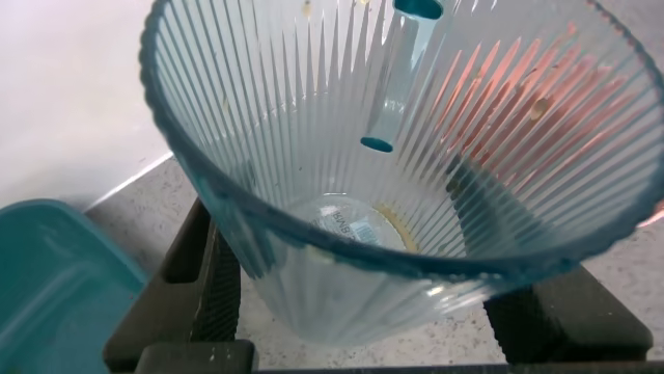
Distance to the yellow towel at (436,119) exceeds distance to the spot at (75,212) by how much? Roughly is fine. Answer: I don't see any yellow towel in this image.
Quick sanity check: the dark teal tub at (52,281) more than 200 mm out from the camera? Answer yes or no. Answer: yes
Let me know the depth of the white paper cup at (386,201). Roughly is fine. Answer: I'd need a view that shows the white paper cup, and this one doesn't.
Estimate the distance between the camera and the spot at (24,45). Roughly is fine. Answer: 235 mm
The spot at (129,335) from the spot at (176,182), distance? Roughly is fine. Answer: 319 mm
